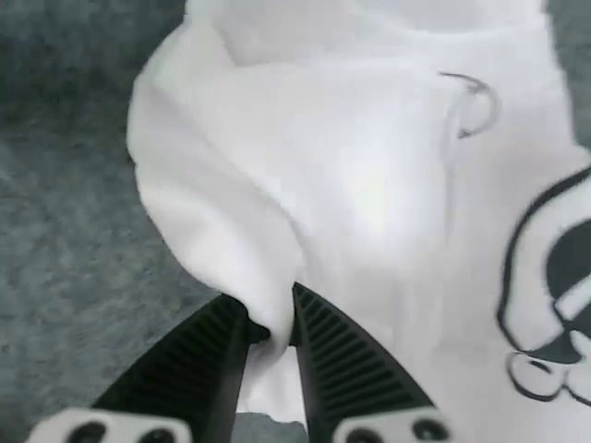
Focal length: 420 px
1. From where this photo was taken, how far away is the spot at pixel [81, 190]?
About 15.1 cm.
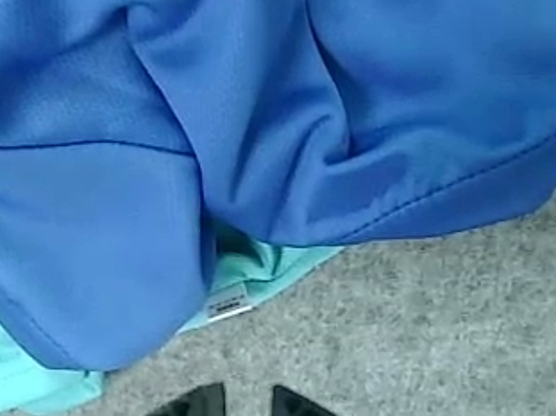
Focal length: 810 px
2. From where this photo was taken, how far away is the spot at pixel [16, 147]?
About 19.0 cm.
